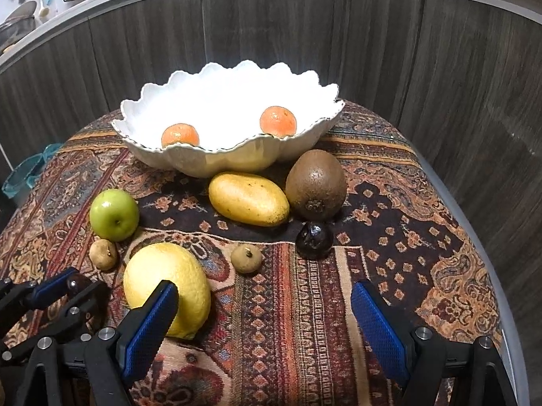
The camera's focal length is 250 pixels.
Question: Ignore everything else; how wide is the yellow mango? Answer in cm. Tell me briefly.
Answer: I'd say 4.4 cm.

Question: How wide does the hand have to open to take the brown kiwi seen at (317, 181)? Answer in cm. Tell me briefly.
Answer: Maybe 5.3 cm.

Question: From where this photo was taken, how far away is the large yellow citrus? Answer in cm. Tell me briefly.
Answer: Its depth is about 13.4 cm.

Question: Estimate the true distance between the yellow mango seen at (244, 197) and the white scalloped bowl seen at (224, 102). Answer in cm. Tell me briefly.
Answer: Looks like 25.1 cm.

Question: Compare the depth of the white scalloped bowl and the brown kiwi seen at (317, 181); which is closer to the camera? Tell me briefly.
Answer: That's the brown kiwi.

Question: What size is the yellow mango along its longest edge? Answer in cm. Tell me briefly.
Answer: Estimated 7.0 cm.

